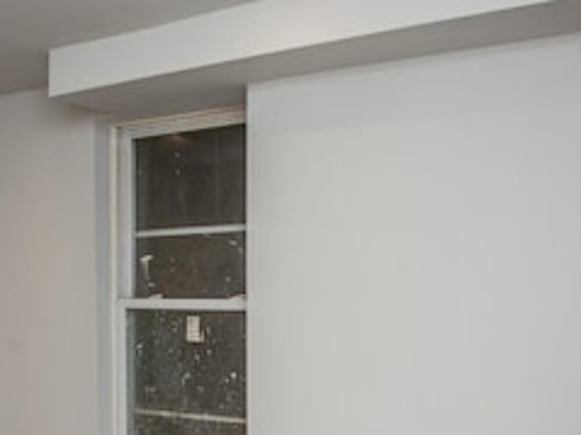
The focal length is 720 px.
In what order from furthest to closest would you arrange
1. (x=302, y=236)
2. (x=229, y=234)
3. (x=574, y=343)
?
(x=229, y=234), (x=302, y=236), (x=574, y=343)

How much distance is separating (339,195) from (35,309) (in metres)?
1.71

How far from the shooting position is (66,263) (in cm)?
335

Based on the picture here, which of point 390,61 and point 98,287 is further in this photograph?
point 98,287

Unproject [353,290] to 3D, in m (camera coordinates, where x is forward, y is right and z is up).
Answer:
(2.58, 0.21, -0.27)

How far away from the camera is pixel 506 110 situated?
2.44m

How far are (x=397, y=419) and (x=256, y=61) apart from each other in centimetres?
132

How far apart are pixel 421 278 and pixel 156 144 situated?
153cm

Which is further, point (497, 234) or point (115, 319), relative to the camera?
point (115, 319)

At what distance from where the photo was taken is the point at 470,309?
241cm

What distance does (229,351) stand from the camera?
10.3 ft

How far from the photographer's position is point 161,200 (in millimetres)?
3384

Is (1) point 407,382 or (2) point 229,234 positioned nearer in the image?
(1) point 407,382

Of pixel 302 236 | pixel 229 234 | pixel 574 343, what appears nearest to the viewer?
pixel 574 343

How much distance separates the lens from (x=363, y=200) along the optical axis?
8.55ft

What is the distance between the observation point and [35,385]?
3.38 metres

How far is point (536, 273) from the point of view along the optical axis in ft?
7.68

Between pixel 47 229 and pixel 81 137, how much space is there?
0.48 m

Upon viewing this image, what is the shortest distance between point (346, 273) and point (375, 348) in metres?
0.29

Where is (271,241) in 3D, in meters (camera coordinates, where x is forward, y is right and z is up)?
(2.75, -0.09, -0.10)

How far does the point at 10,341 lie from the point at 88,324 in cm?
55

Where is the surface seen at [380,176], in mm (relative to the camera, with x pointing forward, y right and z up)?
(2588, 297, 130)

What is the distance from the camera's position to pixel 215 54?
102 inches
